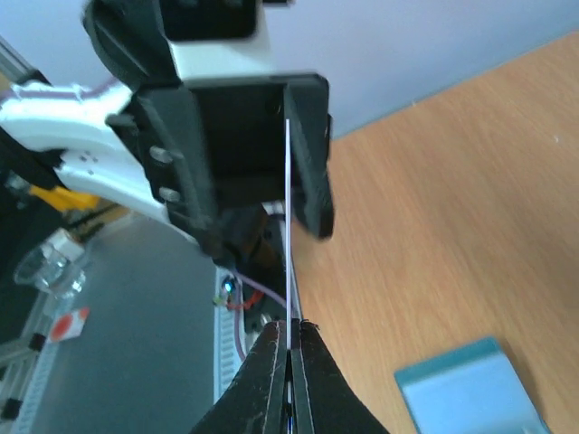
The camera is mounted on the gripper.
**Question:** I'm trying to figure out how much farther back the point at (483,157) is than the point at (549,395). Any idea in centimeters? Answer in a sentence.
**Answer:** The point at (483,157) sits 18.5 centimeters further back.

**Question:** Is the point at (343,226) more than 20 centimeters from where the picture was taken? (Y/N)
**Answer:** Y

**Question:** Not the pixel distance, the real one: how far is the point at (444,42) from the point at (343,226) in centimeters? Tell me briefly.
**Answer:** About 39.7 centimeters apart.

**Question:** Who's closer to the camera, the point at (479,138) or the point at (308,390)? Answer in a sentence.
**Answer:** The nearer one is the point at (308,390).

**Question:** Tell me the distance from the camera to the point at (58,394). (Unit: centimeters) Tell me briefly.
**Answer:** Around 56.6 centimeters.

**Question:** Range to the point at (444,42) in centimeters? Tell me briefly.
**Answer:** 63.3 centimeters, roughly.

